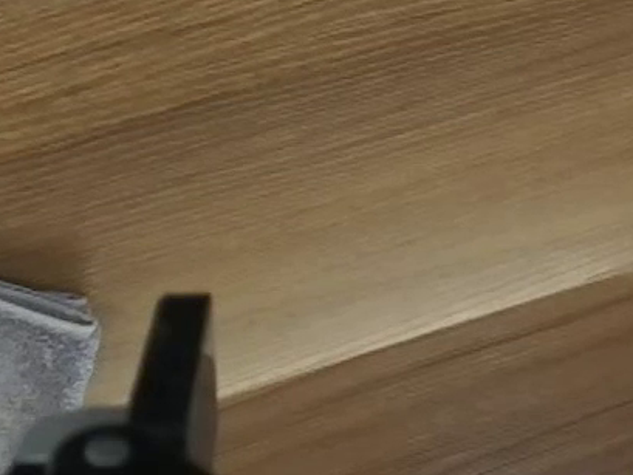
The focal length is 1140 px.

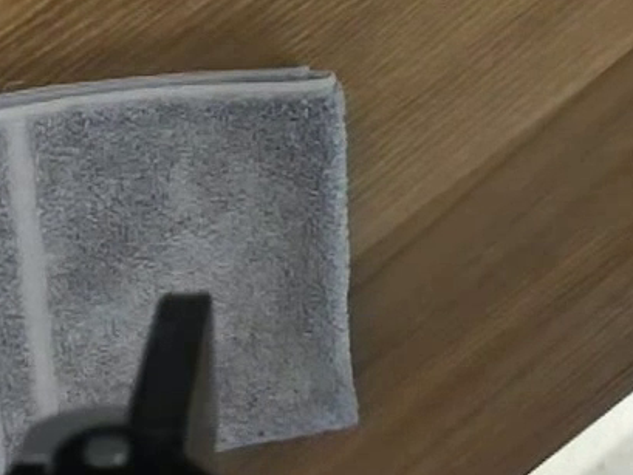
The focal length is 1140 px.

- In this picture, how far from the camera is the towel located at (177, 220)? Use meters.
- 0.462 metres
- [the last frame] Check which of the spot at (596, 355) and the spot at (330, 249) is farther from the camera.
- The spot at (596, 355)
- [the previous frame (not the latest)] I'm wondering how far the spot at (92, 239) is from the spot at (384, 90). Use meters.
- 0.162 metres
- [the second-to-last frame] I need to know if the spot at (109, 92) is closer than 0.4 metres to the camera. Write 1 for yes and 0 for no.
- 0
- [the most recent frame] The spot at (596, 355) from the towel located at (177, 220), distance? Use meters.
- 0.227 metres
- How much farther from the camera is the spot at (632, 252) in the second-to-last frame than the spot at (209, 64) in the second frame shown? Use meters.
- 0.176 metres
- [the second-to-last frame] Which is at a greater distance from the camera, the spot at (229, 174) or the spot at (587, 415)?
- The spot at (587, 415)
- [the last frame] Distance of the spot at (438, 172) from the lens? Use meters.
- 0.507 metres
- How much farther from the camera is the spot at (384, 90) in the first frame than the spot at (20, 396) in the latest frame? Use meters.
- 0.087 metres
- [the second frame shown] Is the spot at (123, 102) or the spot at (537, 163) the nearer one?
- The spot at (123, 102)
